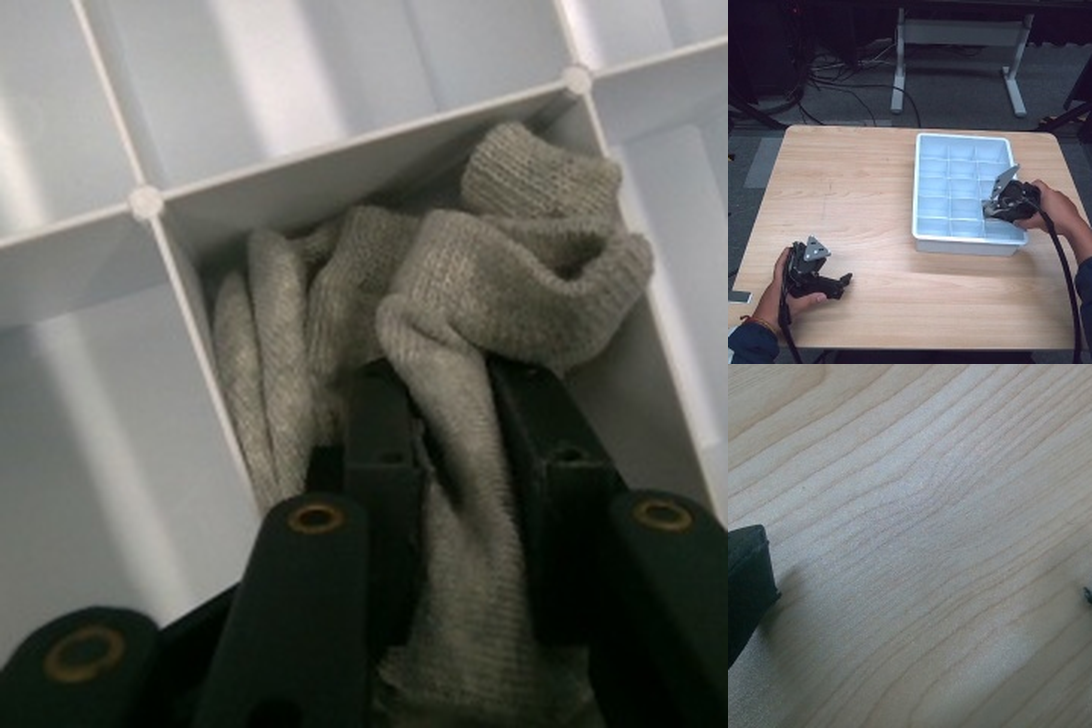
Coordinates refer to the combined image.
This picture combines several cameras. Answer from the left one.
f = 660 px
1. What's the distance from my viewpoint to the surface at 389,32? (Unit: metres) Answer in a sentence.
Seen from the camera, the surface at 389,32 lies at a depth of 0.137 m.
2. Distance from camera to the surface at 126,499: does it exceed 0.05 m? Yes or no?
Yes.
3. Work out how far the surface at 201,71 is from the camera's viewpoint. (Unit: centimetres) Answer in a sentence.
The distance between the lens and the surface at 201,71 is 13.3 cm.
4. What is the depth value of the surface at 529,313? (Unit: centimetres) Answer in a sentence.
The surface at 529,313 sits 8.4 cm from the camera.
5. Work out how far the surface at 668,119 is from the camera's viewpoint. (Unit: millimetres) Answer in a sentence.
The surface at 668,119 has a depth from the camera of 136 mm.
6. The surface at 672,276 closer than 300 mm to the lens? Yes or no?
Yes.
